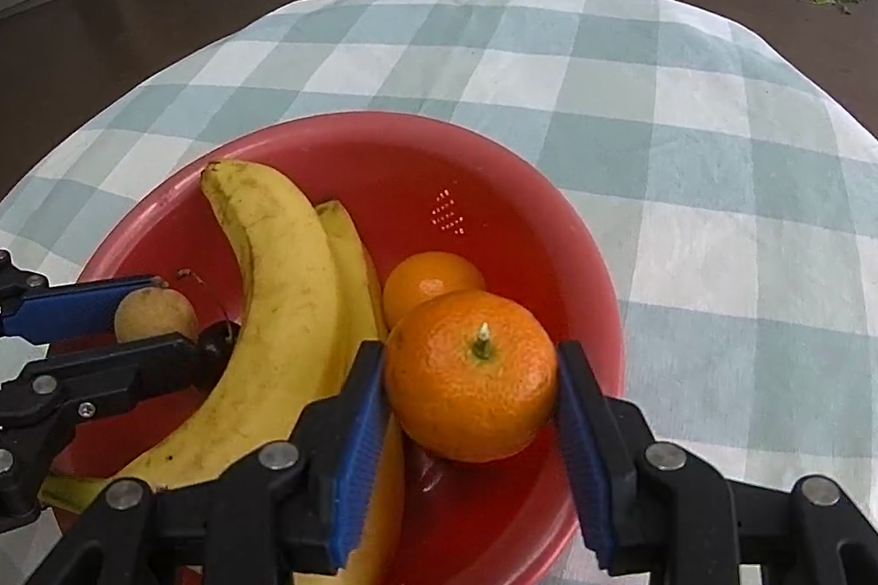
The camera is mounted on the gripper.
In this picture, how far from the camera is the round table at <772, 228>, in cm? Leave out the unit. 21.1
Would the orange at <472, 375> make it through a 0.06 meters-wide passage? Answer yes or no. Yes
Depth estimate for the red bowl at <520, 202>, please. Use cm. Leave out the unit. 17.0
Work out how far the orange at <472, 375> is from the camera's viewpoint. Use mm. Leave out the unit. 101
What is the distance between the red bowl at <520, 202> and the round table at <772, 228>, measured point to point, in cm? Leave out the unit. 12.6
